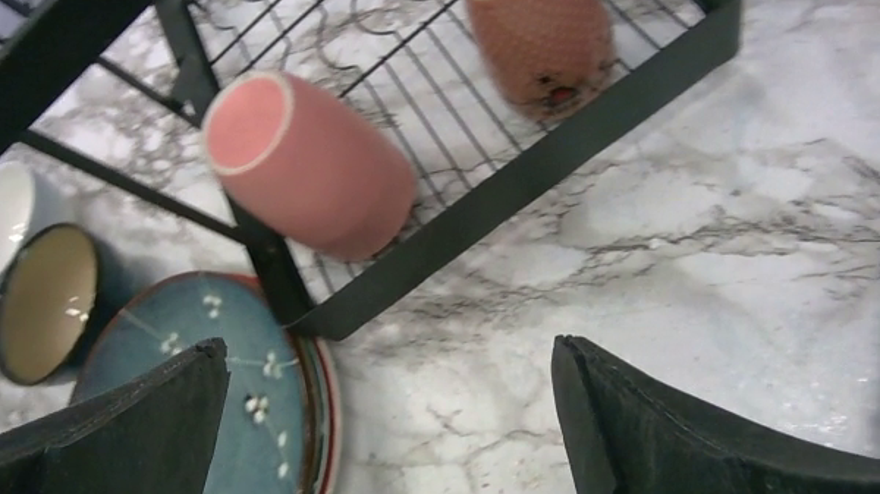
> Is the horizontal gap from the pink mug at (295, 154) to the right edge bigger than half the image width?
Yes
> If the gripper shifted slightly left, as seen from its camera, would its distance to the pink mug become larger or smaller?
Smaller
